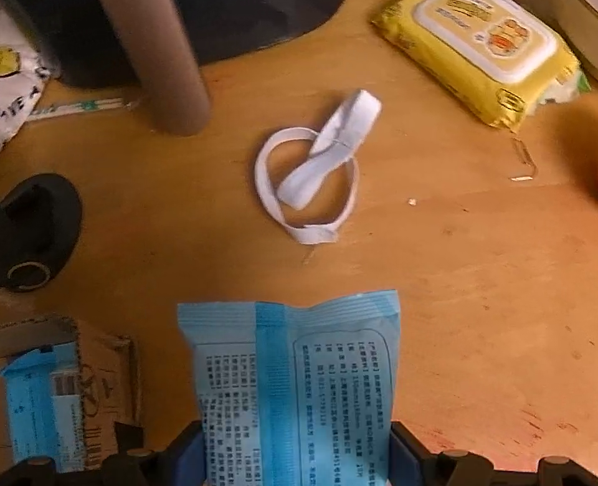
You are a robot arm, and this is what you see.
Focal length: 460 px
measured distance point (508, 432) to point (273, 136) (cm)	23
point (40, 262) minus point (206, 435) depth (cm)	15
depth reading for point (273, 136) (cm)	30
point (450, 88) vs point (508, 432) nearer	point (508, 432)
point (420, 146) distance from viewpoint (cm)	30
